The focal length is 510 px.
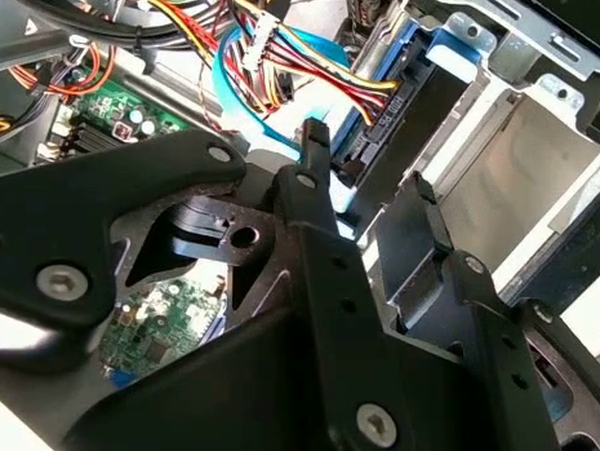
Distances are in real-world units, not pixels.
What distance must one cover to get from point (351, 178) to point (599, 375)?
10.6 cm

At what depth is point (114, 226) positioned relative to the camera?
0.269ft

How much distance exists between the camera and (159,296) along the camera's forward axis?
1.307 feet

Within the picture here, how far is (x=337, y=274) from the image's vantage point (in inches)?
3.47

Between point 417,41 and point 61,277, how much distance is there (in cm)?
13.5

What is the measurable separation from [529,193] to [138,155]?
189 millimetres

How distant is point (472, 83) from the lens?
16.6 cm

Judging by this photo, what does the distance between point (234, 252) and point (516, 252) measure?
4.44 inches

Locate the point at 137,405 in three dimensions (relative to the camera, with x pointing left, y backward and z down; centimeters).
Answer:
(1.9, -6.2, 2.1)

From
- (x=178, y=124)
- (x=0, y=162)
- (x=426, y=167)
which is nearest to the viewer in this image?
(x=426, y=167)

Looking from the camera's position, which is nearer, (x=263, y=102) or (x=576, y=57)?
(x=576, y=57)

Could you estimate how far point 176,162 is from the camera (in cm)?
10.0

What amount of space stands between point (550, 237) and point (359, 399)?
0.429ft

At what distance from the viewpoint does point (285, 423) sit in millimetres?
68

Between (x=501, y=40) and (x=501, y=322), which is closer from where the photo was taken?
(x=501, y=322)

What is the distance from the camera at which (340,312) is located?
3.18 inches

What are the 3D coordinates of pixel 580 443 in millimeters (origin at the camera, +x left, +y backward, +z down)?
(-55, -97, 43)

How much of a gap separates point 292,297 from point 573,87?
125mm

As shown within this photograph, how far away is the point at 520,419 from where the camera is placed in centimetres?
7.7

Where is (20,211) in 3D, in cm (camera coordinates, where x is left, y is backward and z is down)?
(4.0, -7.5, -0.2)

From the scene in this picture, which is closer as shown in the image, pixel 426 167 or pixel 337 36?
pixel 426 167

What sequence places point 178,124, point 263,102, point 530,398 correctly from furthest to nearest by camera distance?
point 178,124, point 263,102, point 530,398

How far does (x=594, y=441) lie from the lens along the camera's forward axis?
9.4cm
